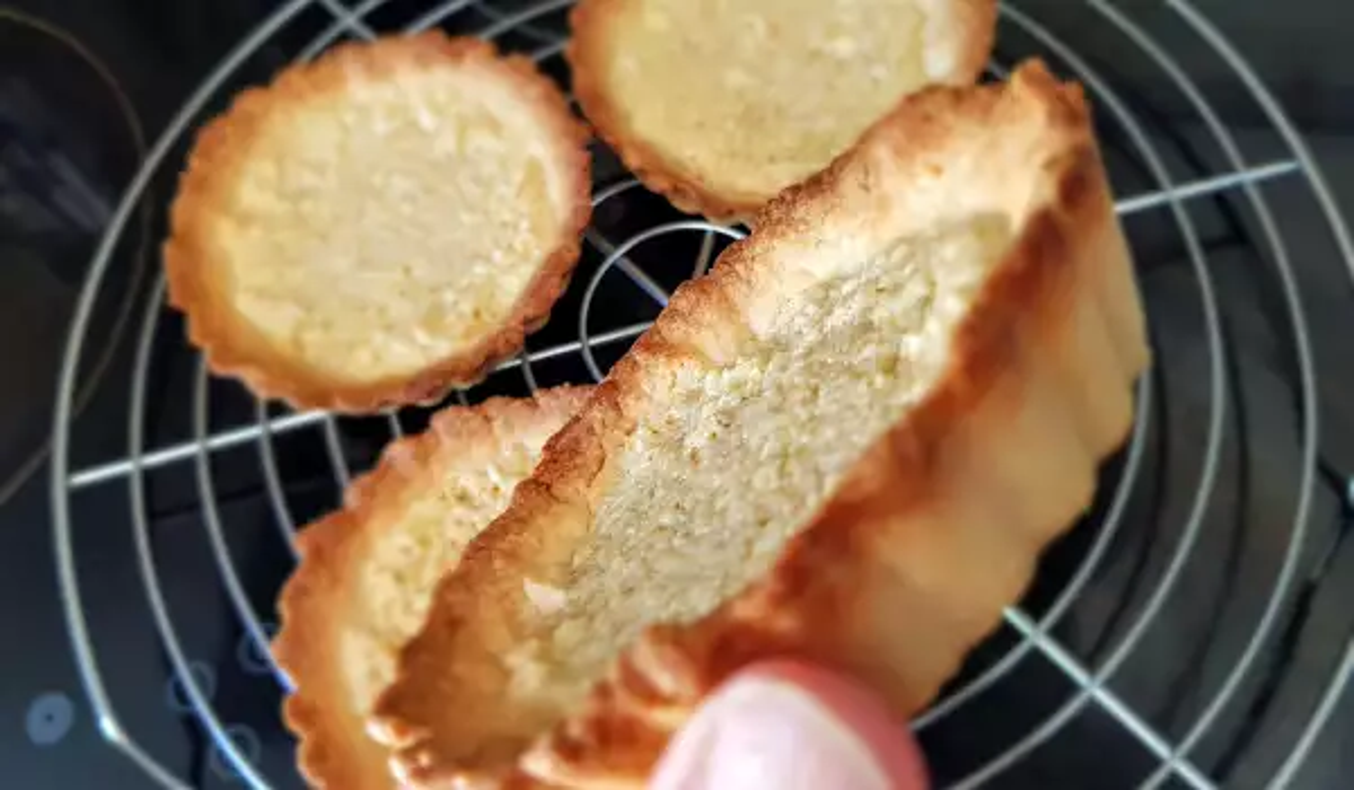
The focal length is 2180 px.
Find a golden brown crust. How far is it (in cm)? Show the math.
Location: (229, 159)
Opposite edges: (183, 312), (576, 123)
Apparent size = sqrt((576 - 183)^2 + (312 - 123)^2) = 436 px
True size: about 9.9 cm
Depth = focal length * true size / apparent size = 2180 * 9.9 / 436 = 49.5 cm
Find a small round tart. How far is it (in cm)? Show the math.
Location: (377, 224)
Opposite edges: (188, 319), (581, 125)
Apparent size = sqrt((581 - 188)^2 + (319 - 125)^2) = 438 px
True size: about 10.1 cm
Depth = focal length * true size / apparent size = 2180 * 10.1 / 438 = 50.3 cm
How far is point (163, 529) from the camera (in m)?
0.49
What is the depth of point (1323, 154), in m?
0.49
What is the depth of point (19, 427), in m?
0.50
